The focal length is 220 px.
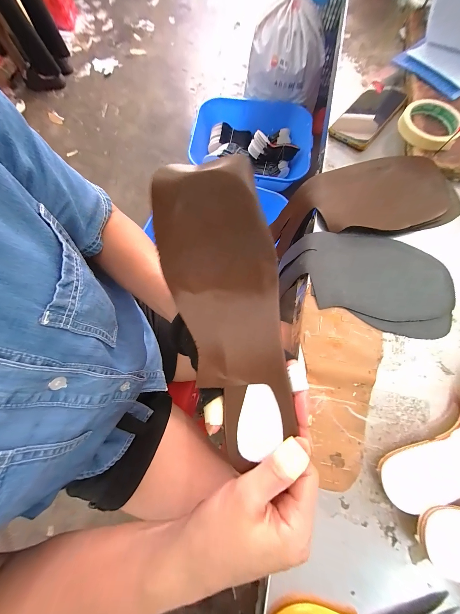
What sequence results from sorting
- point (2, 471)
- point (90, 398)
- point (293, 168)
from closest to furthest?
point (2, 471), point (90, 398), point (293, 168)

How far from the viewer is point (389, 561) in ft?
0.731

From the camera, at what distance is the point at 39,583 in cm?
17.4

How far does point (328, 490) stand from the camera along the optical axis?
0.239 meters

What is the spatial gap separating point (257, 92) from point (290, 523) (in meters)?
1.690

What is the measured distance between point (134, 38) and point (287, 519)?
2682 millimetres

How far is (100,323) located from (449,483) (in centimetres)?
38.9

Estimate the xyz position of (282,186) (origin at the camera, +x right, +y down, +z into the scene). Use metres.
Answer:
(0.265, -0.609, 1.111)

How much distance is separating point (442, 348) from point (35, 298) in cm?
43.3

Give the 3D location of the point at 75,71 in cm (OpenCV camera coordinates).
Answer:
(-108.4, -165.4, 153.7)

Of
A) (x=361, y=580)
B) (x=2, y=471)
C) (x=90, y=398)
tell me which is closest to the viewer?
(x=2, y=471)

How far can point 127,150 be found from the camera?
1.351 metres

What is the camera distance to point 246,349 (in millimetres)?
184

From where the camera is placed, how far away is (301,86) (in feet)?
3.567

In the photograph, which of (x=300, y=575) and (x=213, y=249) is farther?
(x=300, y=575)

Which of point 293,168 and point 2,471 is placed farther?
point 293,168

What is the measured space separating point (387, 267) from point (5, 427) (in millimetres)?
434

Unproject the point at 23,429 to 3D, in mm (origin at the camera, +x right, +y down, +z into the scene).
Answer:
(-145, 86, 154)

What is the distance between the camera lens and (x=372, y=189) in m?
0.332

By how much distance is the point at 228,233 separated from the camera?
0.599 feet

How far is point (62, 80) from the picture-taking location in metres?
1.405

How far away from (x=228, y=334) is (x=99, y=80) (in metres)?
2.260

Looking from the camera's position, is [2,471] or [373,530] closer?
[2,471]
